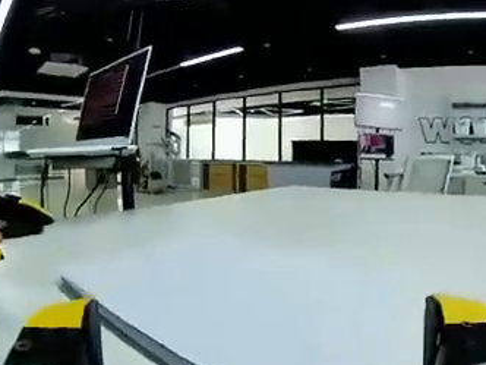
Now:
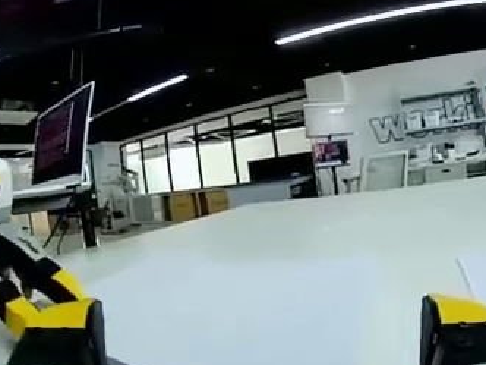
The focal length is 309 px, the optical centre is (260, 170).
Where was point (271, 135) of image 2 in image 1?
[319, 118]
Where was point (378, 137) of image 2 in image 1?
[425, 136]
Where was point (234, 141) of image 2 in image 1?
[282, 119]
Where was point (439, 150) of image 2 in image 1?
[483, 160]
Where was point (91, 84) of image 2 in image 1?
[148, 49]
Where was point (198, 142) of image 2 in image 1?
[245, 115]
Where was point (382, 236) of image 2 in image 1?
[420, 245]
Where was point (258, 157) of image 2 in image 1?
[303, 138]
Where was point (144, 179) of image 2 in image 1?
[186, 144]
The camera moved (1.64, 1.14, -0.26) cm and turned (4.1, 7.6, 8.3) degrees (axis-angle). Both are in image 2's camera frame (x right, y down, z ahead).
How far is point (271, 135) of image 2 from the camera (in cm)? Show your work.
In image 1: (319, 118)
Lens distortion: small
Without the rotation = (319, 118) rotated by (-4.1, -7.6, -8.3) degrees = (271, 136)
Disparity in y = 136 - 135 = 1 px, too small to triangulate
Depth: about 588.9 cm
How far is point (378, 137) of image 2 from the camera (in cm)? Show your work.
In image 1: (425, 136)
Lens distortion: too large to triangulate
Depth: about 508.3 cm
